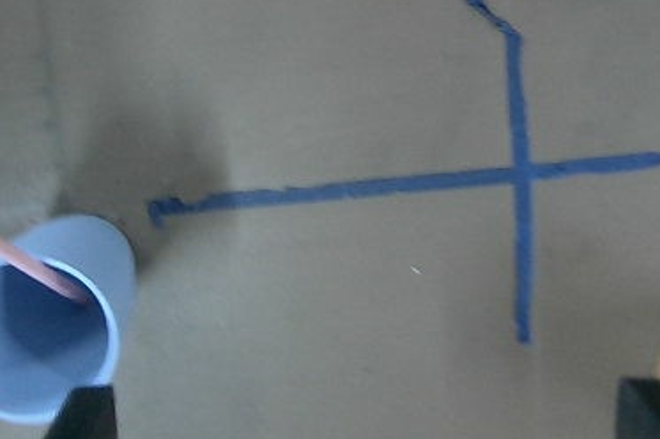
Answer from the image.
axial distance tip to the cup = 236 millimeters
